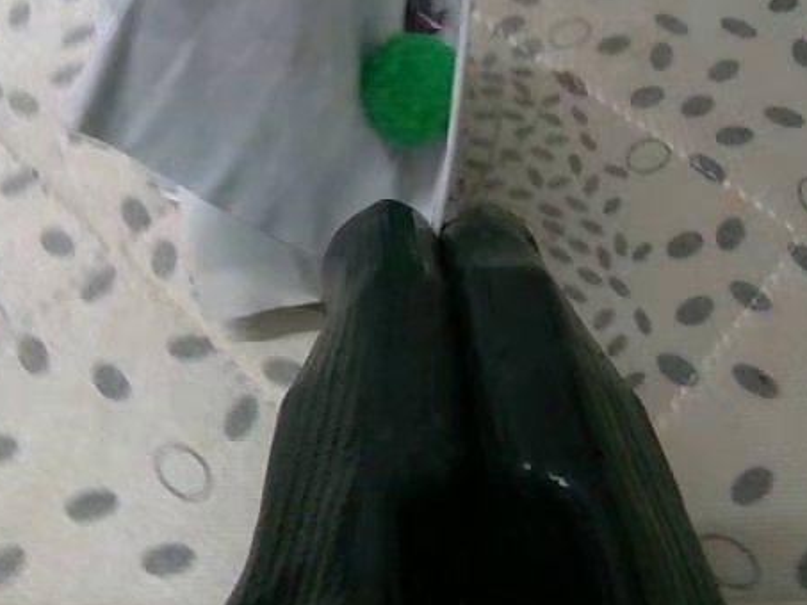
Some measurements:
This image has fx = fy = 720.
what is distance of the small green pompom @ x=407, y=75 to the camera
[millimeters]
It's about 124 millimeters away.
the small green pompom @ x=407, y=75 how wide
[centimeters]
1.6 centimeters
